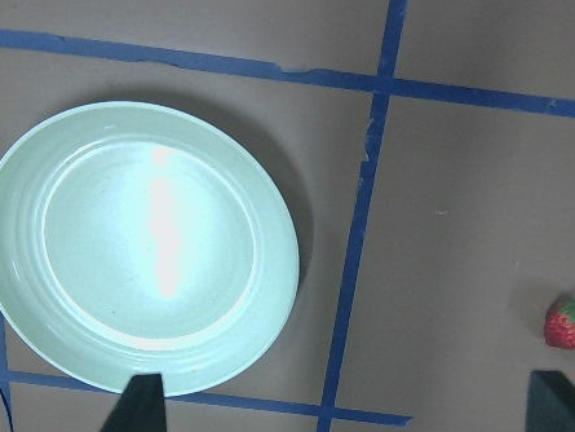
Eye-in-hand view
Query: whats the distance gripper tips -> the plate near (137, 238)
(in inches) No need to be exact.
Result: 10 inches
